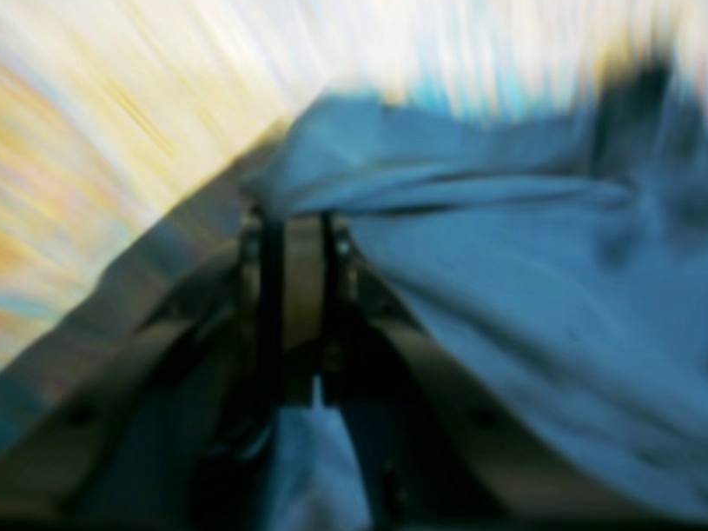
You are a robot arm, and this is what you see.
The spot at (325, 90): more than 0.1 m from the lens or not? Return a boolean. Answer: True
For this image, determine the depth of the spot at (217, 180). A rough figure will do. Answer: Approximately 19 cm
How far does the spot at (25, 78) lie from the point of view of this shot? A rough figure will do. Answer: Approximately 16 cm
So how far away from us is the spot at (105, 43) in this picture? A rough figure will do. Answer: Approximately 18 cm
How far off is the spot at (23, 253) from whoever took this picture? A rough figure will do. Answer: Approximately 15 cm
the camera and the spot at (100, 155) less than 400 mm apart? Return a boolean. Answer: True
